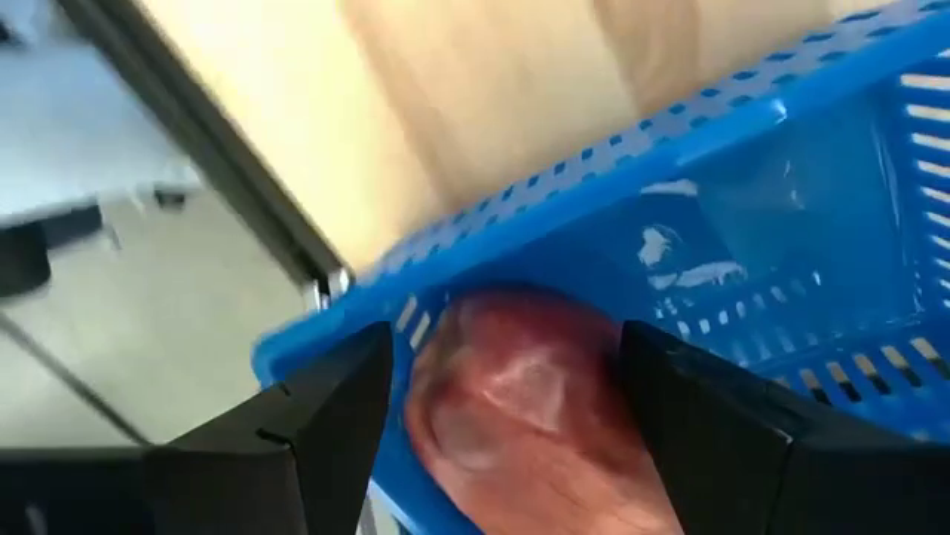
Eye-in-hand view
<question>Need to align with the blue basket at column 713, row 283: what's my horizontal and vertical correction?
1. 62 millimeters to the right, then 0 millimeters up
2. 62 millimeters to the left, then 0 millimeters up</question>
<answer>1.</answer>
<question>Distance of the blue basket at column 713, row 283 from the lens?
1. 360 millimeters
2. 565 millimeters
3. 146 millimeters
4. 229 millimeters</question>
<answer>3.</answer>
